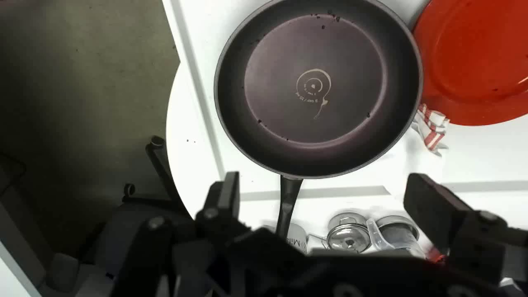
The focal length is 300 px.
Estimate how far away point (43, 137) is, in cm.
166.3
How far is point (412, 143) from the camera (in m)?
0.544
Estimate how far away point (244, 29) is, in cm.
44.0
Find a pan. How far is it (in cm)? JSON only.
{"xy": [318, 75], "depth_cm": 50.1}
